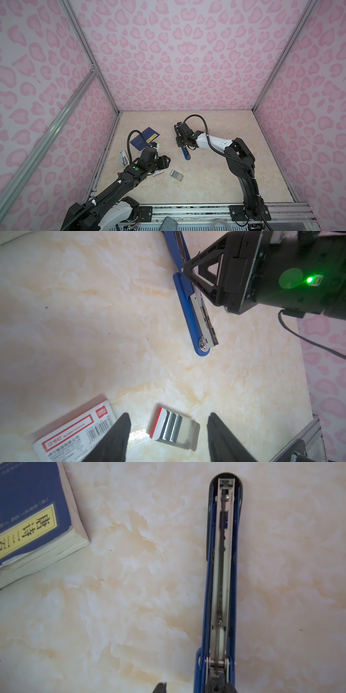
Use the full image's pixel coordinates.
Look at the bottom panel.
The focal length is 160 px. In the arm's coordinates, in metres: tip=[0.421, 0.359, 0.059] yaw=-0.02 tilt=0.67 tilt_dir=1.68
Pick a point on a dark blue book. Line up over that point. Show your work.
Dark blue book: at (12, 521)
Going straight down, the gripper lands at: (195, 679)
Error right in the picture: about -0.182 m
Error up in the picture: about 0.135 m
Picture right, in the arm's axes = (cos(yaw), sin(yaw)) = (cos(-0.02), sin(-0.02)) = (1.000, -0.020)
Picture up, in the arm's axes = (-sin(yaw), cos(yaw)) = (0.020, 1.000)
Move = error right * picture right + error up * picture up = -0.182 * (1.000, -0.020) + 0.135 * (0.020, 1.000) = (-0.179, 0.139) m
New position = tip + move = (0.421, 0.359) + (-0.179, 0.139) = (0.242, 0.498) m
Length of the move = sqrt((-0.179)^2 + 0.139^2) = 0.227 m
Already lined up (within 0.02 m)? 0.227 >= 0.02, so no
